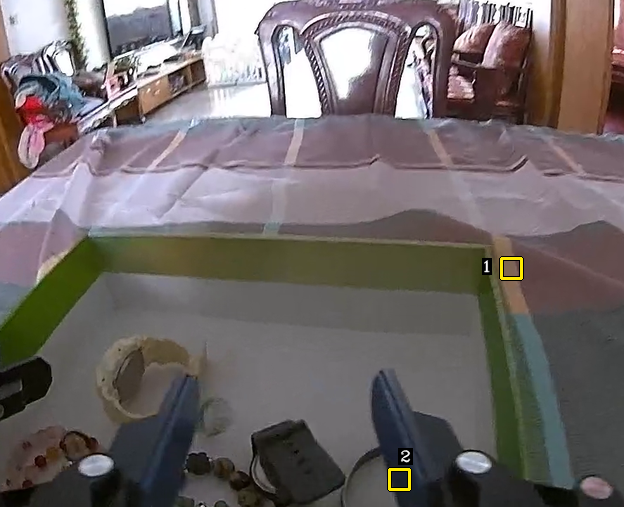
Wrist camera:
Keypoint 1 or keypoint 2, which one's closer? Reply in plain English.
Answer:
Keypoint 2 is in front.
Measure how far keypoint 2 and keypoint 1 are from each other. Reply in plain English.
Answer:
Around 28.7 cm, point to point.
